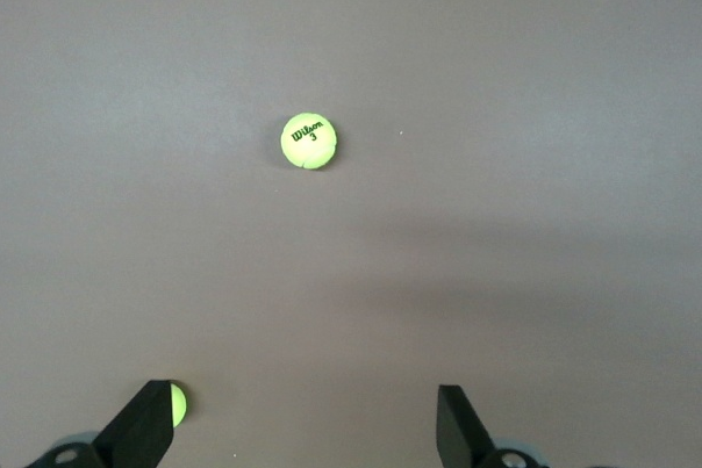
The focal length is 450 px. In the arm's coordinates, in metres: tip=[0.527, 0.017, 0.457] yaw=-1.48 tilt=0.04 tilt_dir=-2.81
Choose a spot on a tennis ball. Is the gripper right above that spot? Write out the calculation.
Tennis ball: pixel (308, 139)
Spot straight below the gripper: (323, 241)
Gap right in the picture: about -0.014 m
Gap up in the picture: about 0.132 m
Picture right, in the arm's axes = (cos(yaw), sin(yaw)) = (cos(-1.48), sin(-1.48)) = (0.091, -0.996)
Picture up, in the arm's axes = (-sin(yaw), cos(yaw)) = (0.996, 0.091)
Move = gap right * picture right + gap up * picture up = -0.014 * (0.091, -0.996) + 0.132 * (0.996, 0.091) = (0.130, 0.026) m
Target = tip + move = (0.527, 0.017) + (0.130, 0.026) = (0.657, 0.043) m
Length of the move = sqrt(0.130^2 + 0.026^2) = 0.133 m
Lined up (within 0.02 m)? 0.133 >= 0.02, so no
